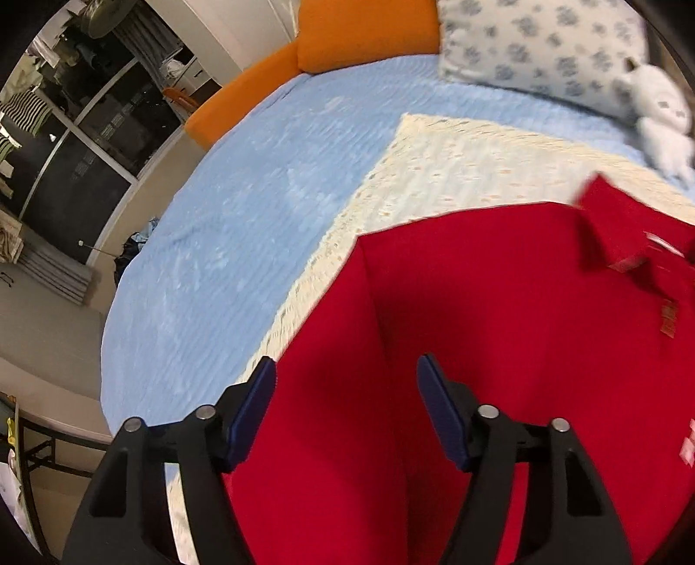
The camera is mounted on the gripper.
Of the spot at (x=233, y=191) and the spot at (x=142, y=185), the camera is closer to the spot at (x=233, y=191).
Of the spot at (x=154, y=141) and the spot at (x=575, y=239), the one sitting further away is the spot at (x=154, y=141).
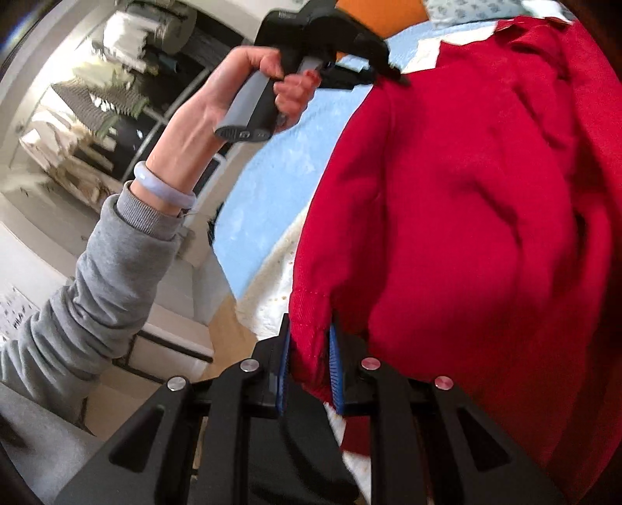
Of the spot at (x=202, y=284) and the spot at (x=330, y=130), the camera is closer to the spot at (x=330, y=130).
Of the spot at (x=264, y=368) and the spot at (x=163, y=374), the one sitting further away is the spot at (x=163, y=374).
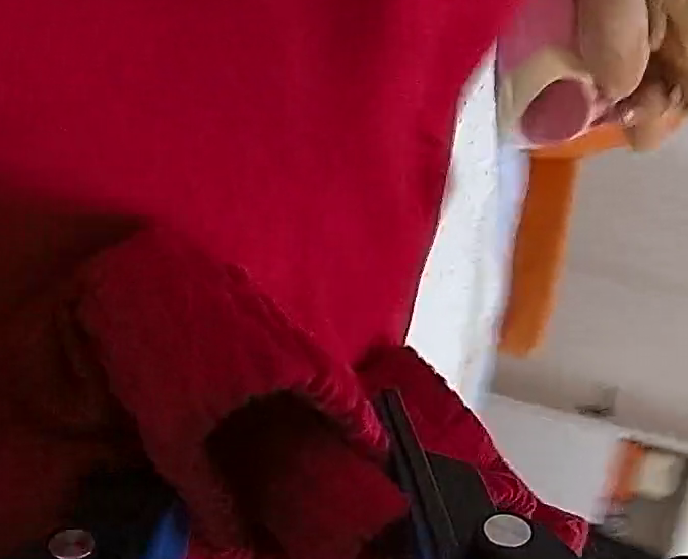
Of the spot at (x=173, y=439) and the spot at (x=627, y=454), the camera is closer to the spot at (x=173, y=439).
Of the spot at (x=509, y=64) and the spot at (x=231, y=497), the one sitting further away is the spot at (x=509, y=64).
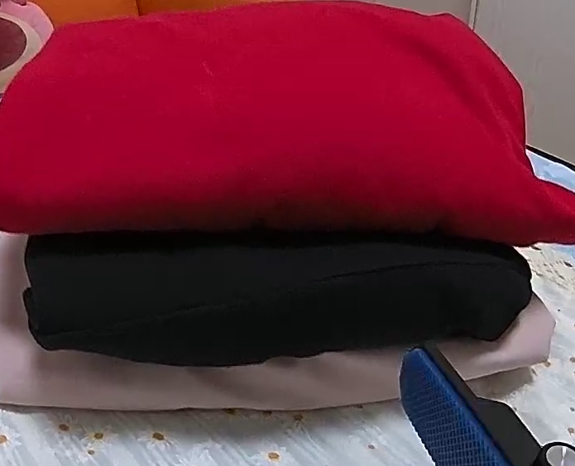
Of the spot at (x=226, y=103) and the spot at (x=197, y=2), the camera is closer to the spot at (x=226, y=103).
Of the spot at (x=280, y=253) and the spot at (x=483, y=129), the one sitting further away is the spot at (x=483, y=129).
